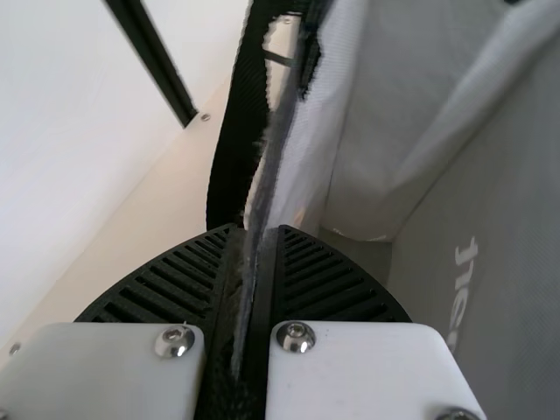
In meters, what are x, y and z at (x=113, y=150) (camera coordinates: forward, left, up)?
(0.473, 0.232, 0.076)

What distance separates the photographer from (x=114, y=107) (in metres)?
0.442

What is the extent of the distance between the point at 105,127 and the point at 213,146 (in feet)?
0.546

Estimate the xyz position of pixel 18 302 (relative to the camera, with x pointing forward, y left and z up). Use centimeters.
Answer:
(45.7, 35.4, -13.2)

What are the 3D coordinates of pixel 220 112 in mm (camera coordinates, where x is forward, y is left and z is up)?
(583, 101, 157)

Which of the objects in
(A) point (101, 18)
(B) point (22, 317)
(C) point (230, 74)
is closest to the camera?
(A) point (101, 18)

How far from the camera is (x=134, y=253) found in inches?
19.83

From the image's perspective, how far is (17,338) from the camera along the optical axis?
474 mm

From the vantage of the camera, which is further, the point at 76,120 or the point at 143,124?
the point at 143,124

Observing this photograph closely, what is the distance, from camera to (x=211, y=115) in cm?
58.2

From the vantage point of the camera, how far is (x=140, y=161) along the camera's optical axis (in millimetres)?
530

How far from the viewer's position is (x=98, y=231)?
521mm

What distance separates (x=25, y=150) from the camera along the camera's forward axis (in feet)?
1.220

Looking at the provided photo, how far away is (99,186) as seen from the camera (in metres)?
0.483

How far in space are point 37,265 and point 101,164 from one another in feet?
0.522

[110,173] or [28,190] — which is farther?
[110,173]

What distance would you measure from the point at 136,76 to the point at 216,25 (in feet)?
0.526

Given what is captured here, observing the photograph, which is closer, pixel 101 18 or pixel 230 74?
pixel 101 18

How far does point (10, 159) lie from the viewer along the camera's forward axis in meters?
0.363

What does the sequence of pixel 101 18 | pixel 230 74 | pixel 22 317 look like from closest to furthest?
pixel 101 18
pixel 22 317
pixel 230 74

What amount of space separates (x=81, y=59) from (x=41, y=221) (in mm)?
208

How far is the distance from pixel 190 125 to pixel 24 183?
262mm

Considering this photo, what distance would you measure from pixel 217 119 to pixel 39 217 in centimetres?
29.6
